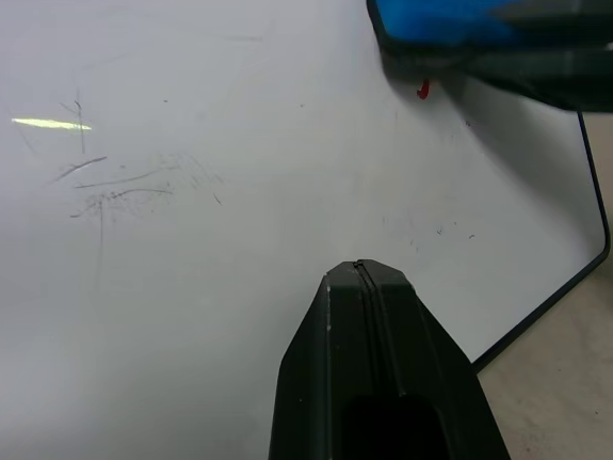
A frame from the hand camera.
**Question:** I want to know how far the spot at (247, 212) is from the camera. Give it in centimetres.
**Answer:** About 10.2cm

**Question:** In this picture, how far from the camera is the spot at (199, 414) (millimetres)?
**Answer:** About 89mm

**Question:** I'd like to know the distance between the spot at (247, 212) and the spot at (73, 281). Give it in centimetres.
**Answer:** About 4.0cm

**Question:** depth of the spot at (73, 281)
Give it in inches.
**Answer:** About 3.2in

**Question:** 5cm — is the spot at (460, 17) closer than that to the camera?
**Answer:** No

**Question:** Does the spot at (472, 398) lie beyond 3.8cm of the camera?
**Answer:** Yes

